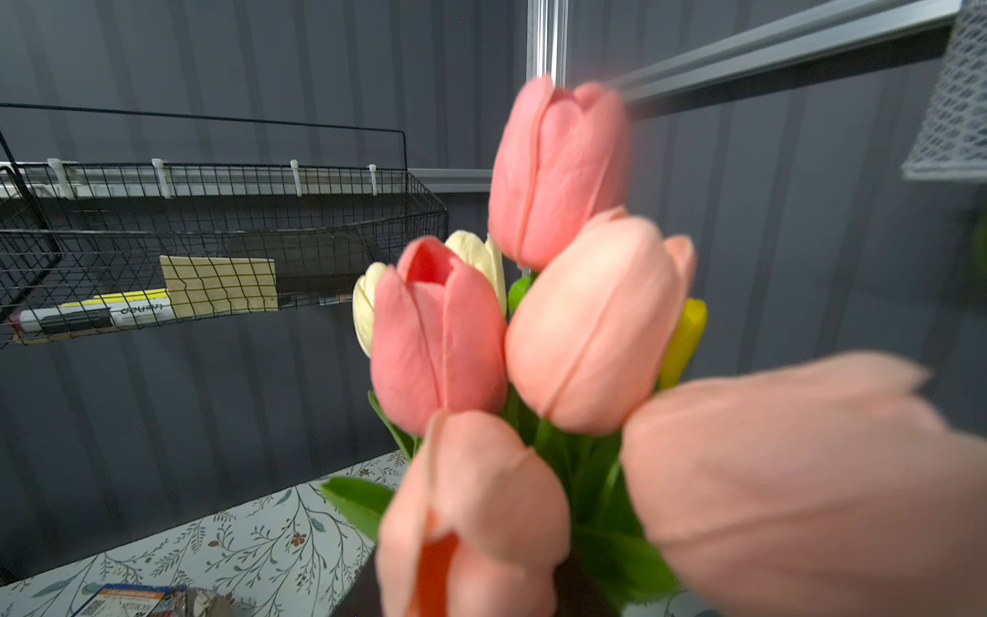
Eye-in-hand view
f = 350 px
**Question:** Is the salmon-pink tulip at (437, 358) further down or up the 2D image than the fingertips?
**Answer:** up

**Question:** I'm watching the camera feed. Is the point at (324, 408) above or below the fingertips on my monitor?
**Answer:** above

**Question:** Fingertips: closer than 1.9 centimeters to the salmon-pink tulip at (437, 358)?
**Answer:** no

